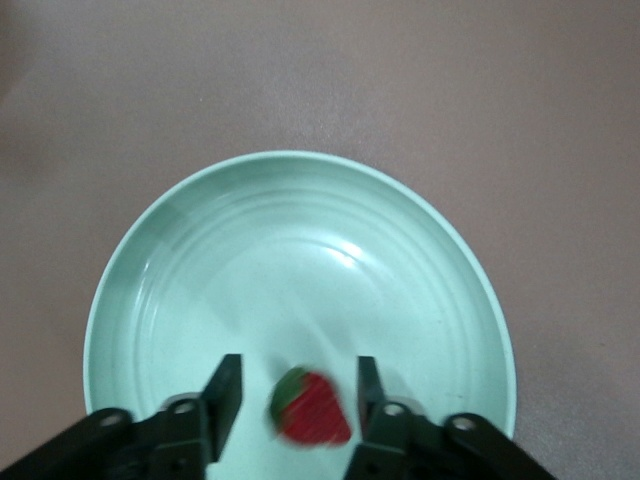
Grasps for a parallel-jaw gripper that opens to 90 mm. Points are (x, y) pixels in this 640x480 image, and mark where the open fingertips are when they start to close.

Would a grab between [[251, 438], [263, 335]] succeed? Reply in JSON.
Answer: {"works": false, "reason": "slips"}

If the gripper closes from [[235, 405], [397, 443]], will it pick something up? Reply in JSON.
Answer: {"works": true}

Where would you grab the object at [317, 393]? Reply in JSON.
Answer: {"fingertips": [[308, 452], [322, 346]]}

